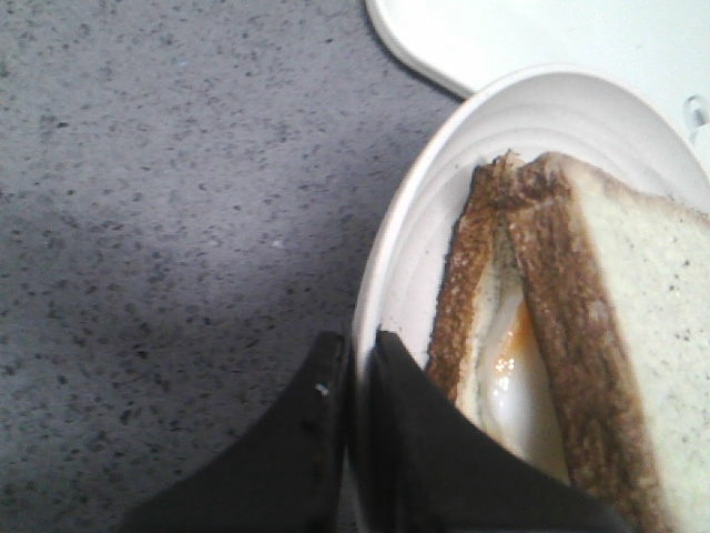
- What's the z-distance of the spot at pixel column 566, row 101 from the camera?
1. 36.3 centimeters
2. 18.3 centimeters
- 2
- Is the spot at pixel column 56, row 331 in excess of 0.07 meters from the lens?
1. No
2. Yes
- 2
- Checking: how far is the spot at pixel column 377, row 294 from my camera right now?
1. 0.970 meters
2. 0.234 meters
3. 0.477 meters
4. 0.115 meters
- 4
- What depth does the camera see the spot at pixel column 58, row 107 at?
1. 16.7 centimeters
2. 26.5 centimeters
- 1
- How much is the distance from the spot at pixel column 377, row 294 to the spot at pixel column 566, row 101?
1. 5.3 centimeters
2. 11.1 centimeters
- 2
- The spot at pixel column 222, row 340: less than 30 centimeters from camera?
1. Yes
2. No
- 1
